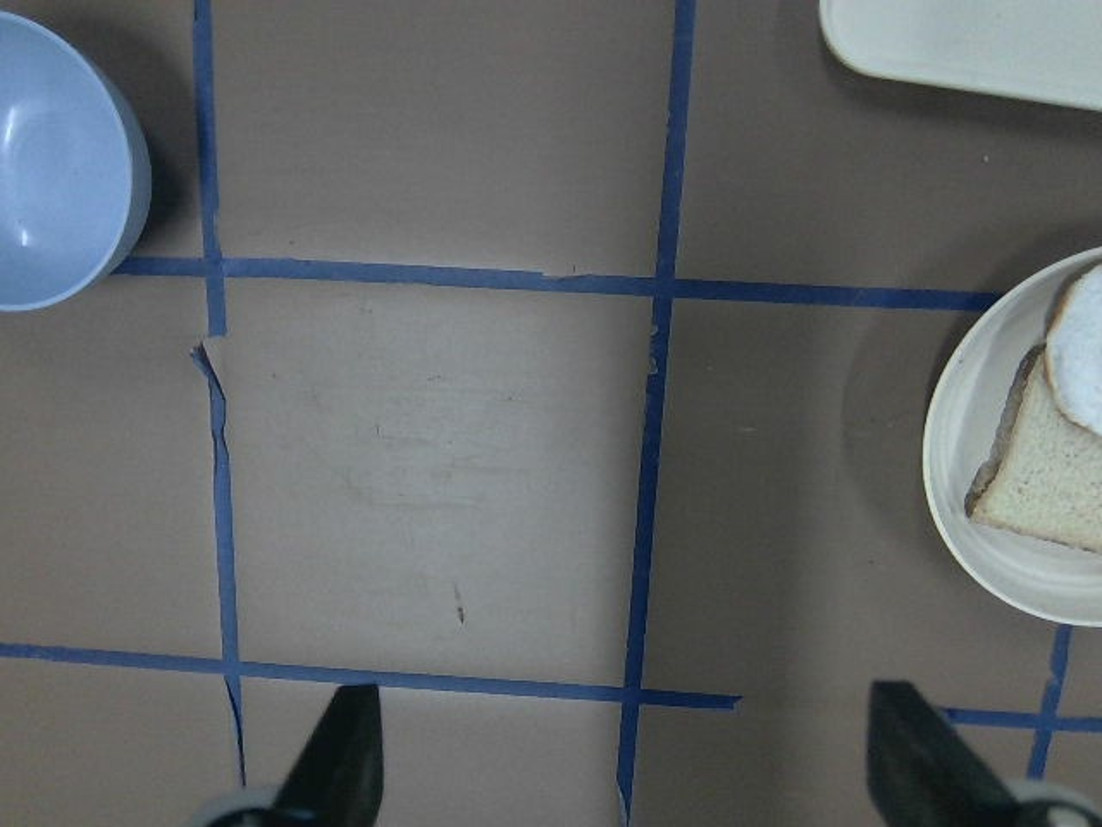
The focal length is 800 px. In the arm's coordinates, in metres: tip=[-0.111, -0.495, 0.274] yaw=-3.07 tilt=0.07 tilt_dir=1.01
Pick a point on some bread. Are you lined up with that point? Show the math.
Bread: at (1039, 486)
Going straight down, the gripper lands at: (604, 432)
Error right in the picture ~ 0.224 m
Error up in the picture ~ -0.028 m
Picture right, in the arm's axes = (cos(yaw), sin(yaw)) = (cos(-3.07), sin(-3.07)) = (-0.997, -0.072)
Picture up, in the arm's axes = (-sin(yaw), cos(yaw)) = (0.072, -0.997)
Move = error right * picture right + error up * picture up = 0.224 * (-0.997, -0.072) + (-0.028) * (0.072, -0.997) = (-0.225, 0.012) m
Target = tip + move = (-0.111, -0.495) + (-0.225, 0.012) = (-0.336, -0.483) m
Length of the move = sqrt((-0.225)**2 + 0.012**2) = 0.225 m
Lined up (within 0.02 m)? 0.225 >= 0.02, so no
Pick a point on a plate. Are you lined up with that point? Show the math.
Plate: at (1046, 578)
Going straight down, the gripper lands at: (604, 432)
Error right in the picture ~ 0.240 m
Error up in the picture ~ -0.083 m
Picture right, in the arm's axes = (cos(yaw), sin(yaw)) = (cos(-3.07), sin(-3.07)) = (-0.997, -0.072)
Picture up, in the arm's axes = (-sin(yaw), cos(yaw)) = (0.072, -0.997)
Move = error right * picture right + error up * picture up = 0.240 * (-0.997, -0.072) + (-0.083) * (0.072, -0.997) = (-0.245, 0.065) m
Target = tip + move = (-0.111, -0.495) + (-0.245, 0.065) = (-0.356, -0.430) m
Length of the move = sqrt((-0.245)**2 + 0.065**2) = 0.253 m
Lined up (within 0.02 m)? 0.253 >= 0.02, so no
